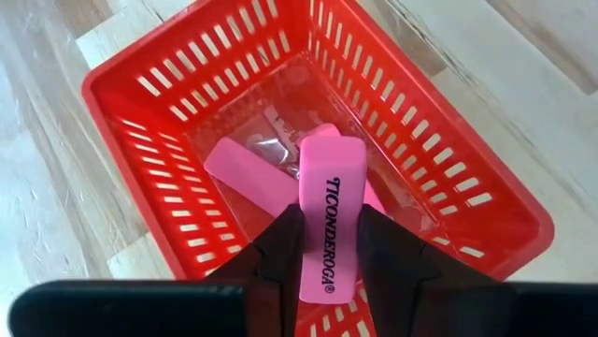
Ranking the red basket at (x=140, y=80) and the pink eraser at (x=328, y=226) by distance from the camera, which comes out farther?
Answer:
The red basket
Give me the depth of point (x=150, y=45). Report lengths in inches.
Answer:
5.1 inches
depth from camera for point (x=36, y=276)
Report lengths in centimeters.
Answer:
17.1 centimeters
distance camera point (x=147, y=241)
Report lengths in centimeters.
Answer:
16.8 centimeters
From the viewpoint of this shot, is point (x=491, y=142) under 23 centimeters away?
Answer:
Yes
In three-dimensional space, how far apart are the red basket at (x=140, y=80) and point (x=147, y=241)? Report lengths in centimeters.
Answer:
8.7 centimeters
